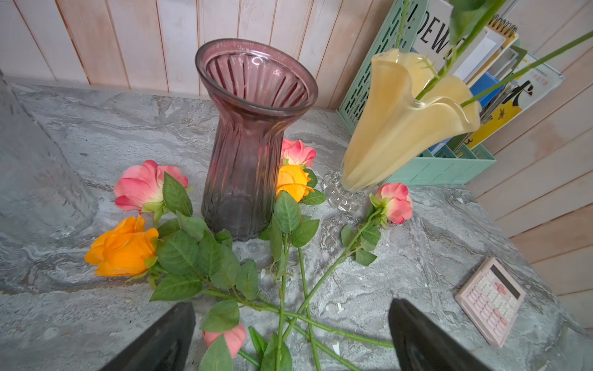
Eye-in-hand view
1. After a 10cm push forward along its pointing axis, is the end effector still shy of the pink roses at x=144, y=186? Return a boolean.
true
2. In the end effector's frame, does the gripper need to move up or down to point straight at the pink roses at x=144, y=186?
down
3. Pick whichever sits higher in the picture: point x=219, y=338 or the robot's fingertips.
the robot's fingertips
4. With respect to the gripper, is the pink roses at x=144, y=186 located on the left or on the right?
left
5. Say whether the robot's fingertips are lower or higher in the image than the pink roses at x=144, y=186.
lower
